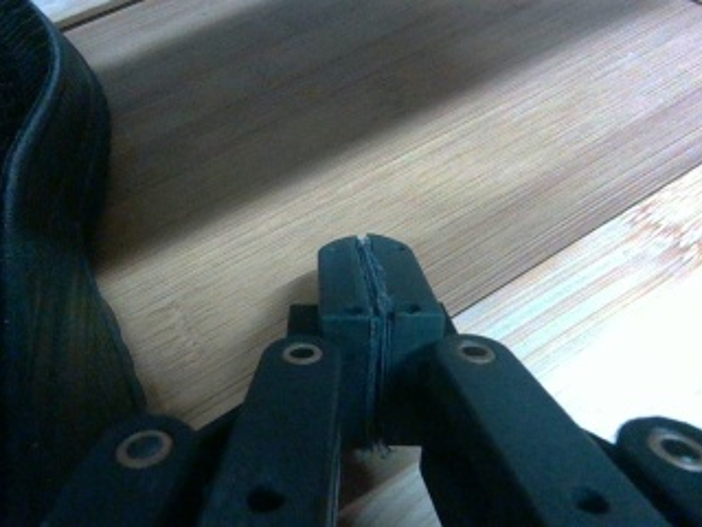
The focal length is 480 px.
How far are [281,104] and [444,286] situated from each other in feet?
0.28

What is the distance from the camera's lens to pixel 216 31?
0.597 feet

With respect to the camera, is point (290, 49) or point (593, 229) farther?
point (290, 49)

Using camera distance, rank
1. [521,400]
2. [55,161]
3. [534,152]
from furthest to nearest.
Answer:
1. [534,152]
2. [55,161]
3. [521,400]

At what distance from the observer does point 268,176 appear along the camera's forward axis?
14.1 centimetres

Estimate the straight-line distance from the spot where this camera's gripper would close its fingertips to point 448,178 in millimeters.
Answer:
47

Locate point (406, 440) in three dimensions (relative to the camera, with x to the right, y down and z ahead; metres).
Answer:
(0.009, 0.030, 0.082)

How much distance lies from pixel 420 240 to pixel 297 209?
0.04 m

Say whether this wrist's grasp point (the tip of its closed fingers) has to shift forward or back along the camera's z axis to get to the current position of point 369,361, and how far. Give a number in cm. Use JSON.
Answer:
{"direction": "back", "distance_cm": 3.7}

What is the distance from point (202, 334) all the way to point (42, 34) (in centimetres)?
9.5

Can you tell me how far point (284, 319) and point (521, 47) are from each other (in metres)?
0.12

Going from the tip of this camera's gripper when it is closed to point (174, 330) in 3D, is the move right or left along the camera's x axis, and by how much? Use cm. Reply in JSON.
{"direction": "left", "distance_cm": 4.5}

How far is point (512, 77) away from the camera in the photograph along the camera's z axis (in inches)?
6.20

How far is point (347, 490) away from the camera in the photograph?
0.09 meters

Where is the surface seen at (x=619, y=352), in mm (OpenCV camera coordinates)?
(60, 20, 111)

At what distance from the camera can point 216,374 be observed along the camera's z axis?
0.11 m

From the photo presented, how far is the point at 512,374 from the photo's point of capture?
68 millimetres

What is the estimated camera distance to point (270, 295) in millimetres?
119

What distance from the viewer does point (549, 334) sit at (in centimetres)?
11.1

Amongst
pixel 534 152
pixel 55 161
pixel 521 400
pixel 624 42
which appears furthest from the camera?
pixel 624 42

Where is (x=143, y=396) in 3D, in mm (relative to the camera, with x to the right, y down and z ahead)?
(-47, 30, 105)

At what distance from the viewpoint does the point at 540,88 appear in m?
0.15

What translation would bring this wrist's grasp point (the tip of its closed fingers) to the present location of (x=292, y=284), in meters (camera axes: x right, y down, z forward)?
(-0.016, -0.002, 0.007)

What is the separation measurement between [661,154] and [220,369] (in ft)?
0.43

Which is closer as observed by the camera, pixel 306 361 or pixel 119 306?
pixel 306 361

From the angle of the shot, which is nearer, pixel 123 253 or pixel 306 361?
pixel 306 361
